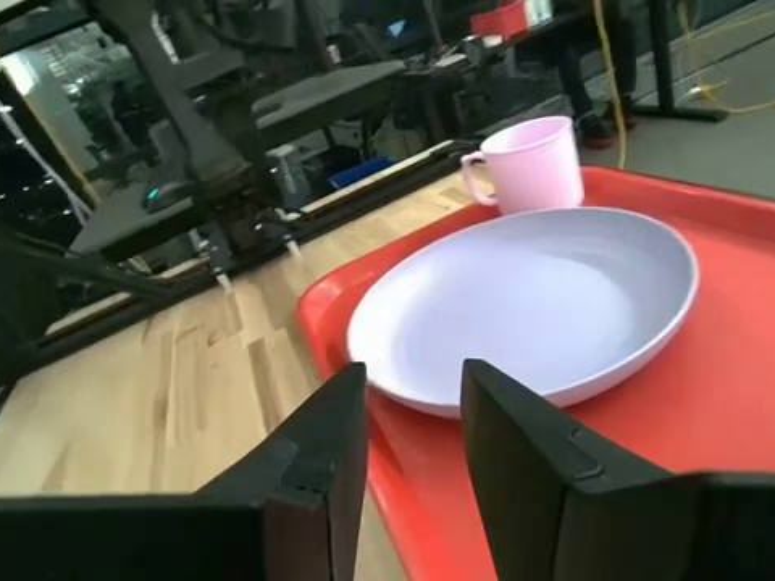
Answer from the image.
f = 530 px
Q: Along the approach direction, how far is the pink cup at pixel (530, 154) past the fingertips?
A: 40.2 centimetres
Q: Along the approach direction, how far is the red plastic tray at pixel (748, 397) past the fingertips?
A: 14.5 centimetres
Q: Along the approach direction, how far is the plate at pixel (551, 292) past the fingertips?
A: 30.0 centimetres
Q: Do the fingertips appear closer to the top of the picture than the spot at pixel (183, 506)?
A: Yes
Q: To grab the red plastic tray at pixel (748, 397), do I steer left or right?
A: Right
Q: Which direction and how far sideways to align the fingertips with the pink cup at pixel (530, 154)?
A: 14.6 centimetres to the right
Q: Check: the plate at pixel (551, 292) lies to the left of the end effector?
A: No
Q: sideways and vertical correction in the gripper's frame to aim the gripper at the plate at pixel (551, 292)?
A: 14.3 centimetres to the right, 9.4 centimetres down
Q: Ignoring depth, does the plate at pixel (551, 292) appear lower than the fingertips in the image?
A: No
